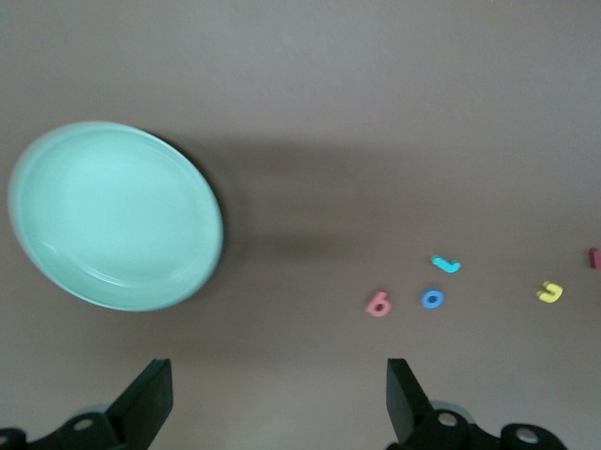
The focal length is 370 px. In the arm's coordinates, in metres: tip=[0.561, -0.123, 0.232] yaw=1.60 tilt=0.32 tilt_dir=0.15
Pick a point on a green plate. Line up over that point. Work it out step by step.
Green plate: at (115, 216)
Going straight down, the gripper lands at: (283, 198)
Error right in the picture ≈ -0.176 m
Error up in the picture ≈ -0.011 m
Picture right, in the arm's axes = (cos(yaw), sin(yaw)) = (cos(1.60), sin(1.60)) = (-0.029, 1.000)
Picture up, in the arm's axes = (-sin(yaw), cos(yaw)) = (-1.000, -0.029)
Move = error right * picture right + error up * picture up = -0.176 * (-0.029, 1.000) + (-0.011) * (-1.000, -0.029) = (0.016, -0.176) m
New position = tip + move = (0.561, -0.123) + (0.016, -0.176) = (0.577, -0.299) m
Length of the move = sqrt(0.016^2 + (-0.176)^2) = 0.177 m
Lined up before the move (within 0.02 m)? 0.177 >= 0.02, so no
